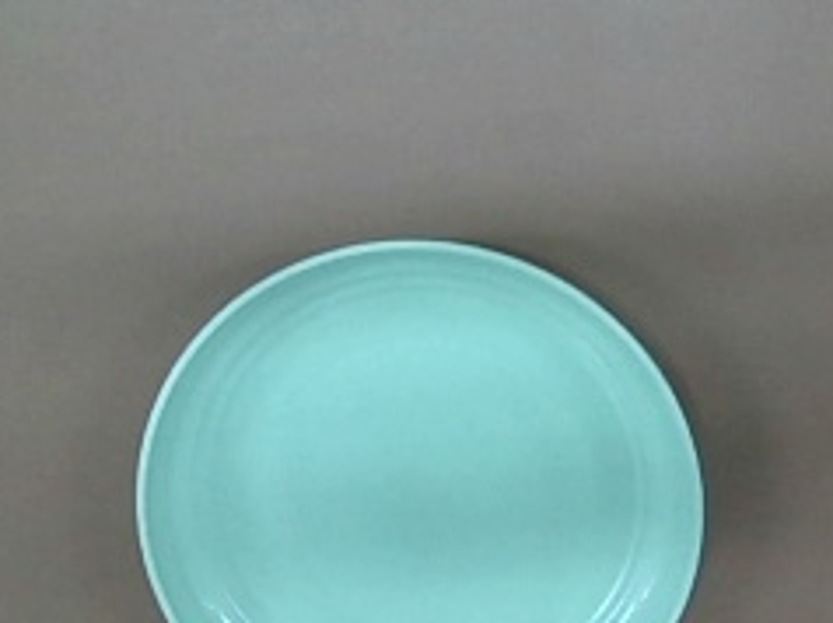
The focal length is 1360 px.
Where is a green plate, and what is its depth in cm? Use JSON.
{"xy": [418, 481], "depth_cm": 49.0}
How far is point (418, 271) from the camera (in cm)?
46.3
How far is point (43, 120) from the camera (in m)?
0.463
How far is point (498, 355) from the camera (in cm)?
47.8
